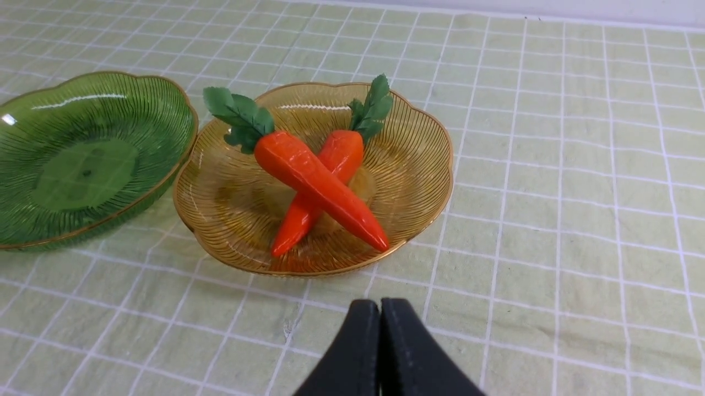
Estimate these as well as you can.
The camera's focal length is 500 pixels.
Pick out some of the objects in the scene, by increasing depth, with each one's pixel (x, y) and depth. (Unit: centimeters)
red carrot: [283, 156], 42.6 cm
red carrot: [342, 153], 46.6 cm
amber glass bowl: [234, 209], 47.2 cm
green glass bowl: [81, 157], 54.3 cm

